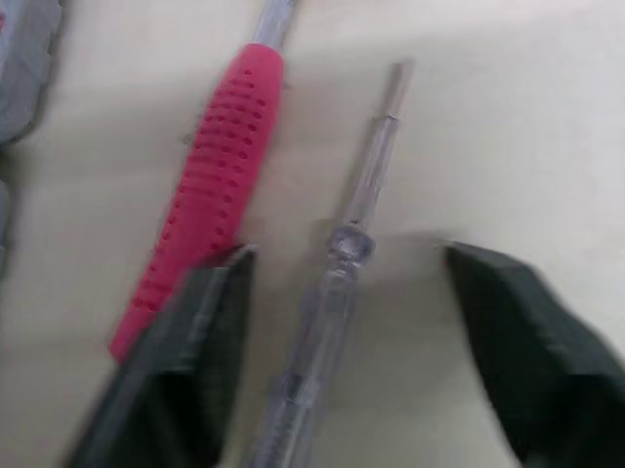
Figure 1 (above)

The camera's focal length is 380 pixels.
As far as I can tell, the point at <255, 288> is 10.3 centimetres from the camera.
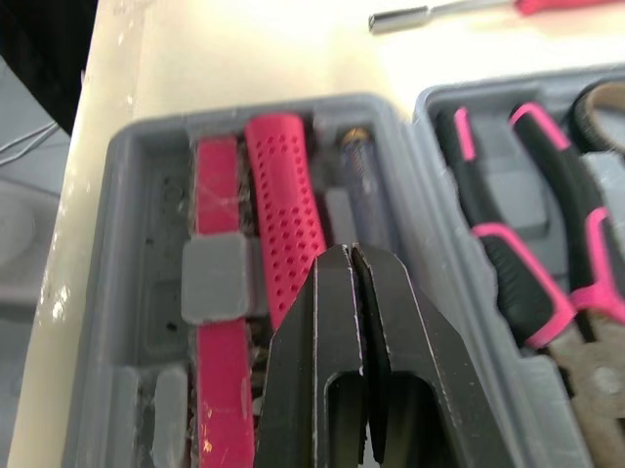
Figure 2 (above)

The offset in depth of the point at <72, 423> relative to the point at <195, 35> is -10.8 centimetres.
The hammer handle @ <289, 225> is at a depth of 14.2 centimetres.
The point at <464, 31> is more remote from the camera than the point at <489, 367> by 9.1 centimetres.
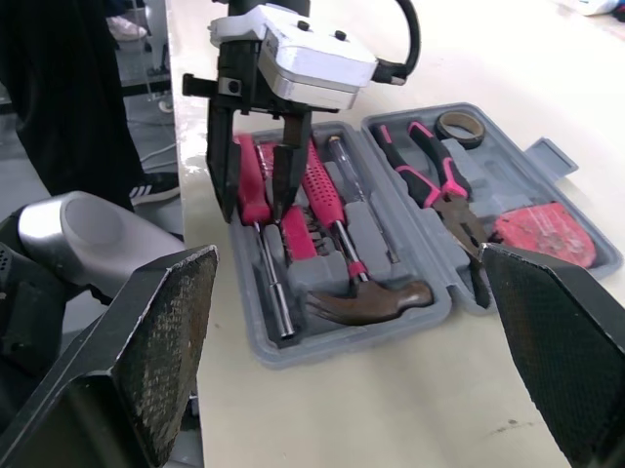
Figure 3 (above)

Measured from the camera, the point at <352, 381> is 21.0 centimetres away.
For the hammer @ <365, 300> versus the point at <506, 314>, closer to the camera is the point at <506, 314>.
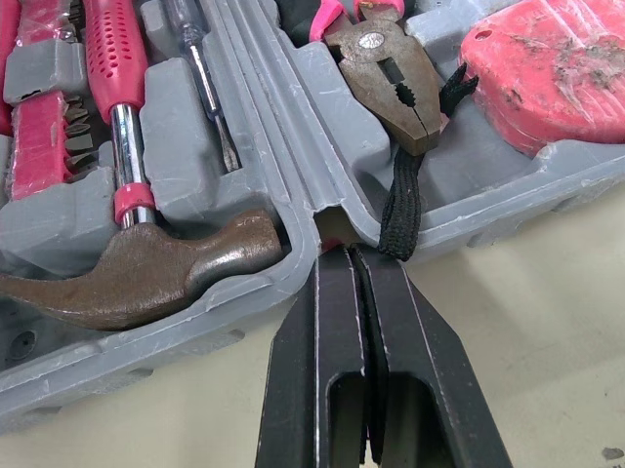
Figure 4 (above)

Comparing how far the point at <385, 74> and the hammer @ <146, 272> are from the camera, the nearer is the hammer @ <146, 272>.
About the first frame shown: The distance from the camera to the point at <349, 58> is 12.0 centimetres.
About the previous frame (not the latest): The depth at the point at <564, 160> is 28.5 centimetres.
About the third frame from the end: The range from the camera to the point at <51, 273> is 16.2 centimetres.
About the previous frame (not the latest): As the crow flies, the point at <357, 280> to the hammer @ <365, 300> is 1.7 centimetres.
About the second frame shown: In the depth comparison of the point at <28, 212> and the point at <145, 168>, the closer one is the point at <145, 168>.
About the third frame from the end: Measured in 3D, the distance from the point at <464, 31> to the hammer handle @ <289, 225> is 15.7 centimetres.
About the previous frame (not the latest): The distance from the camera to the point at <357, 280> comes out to 23.8 centimetres.
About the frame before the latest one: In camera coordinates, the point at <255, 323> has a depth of 21.7 centimetres.
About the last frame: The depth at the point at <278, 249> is 9.8 centimetres.
